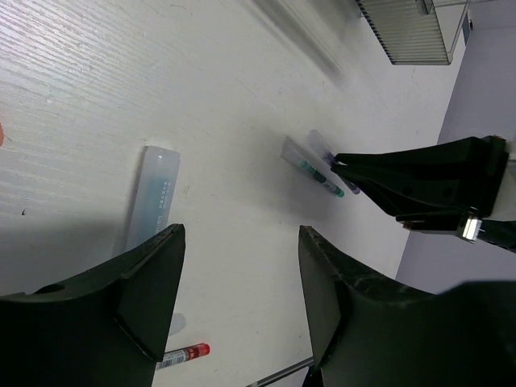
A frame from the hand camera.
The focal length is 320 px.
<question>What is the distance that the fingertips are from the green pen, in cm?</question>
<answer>It measures 18cm.</answer>
